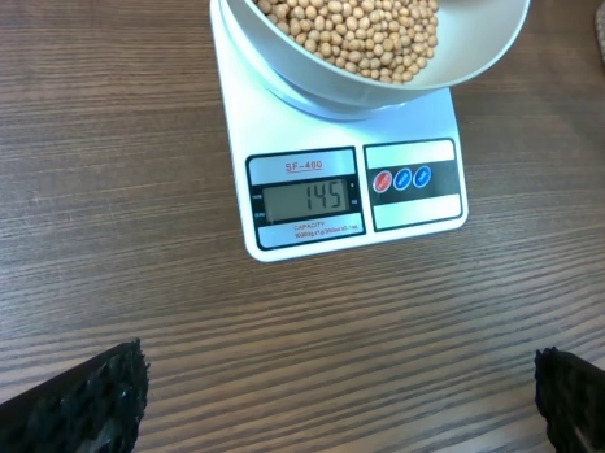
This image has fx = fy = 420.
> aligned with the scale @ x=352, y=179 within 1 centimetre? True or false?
false
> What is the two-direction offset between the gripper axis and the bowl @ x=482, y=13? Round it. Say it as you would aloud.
right by eight centimetres, up by seven centimetres
